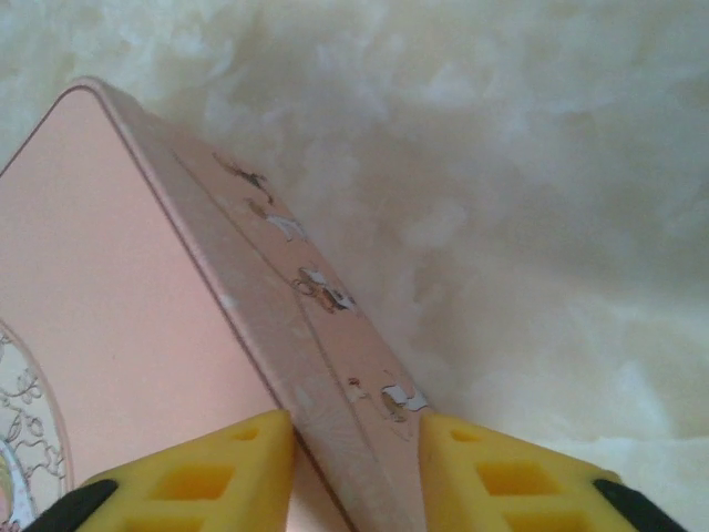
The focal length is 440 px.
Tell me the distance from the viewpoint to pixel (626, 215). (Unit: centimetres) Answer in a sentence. Along the camera's viewing axis, pixel (626, 215) is 14.7 cm out.
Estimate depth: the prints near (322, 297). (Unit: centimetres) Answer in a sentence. The camera sees the prints near (322, 297) at a depth of 15.5 cm.
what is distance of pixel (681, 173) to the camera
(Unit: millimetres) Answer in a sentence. In camera coordinates, pixel (681, 173) has a depth of 142 mm.
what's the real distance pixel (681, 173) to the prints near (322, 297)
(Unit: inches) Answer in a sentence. distance from pixel (681, 173) to the prints near (322, 297) is roughly 5.0 in
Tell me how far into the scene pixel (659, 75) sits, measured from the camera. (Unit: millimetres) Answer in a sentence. The distance from the camera to pixel (659, 75) is 147 mm.
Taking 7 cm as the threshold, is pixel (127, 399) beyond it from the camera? yes
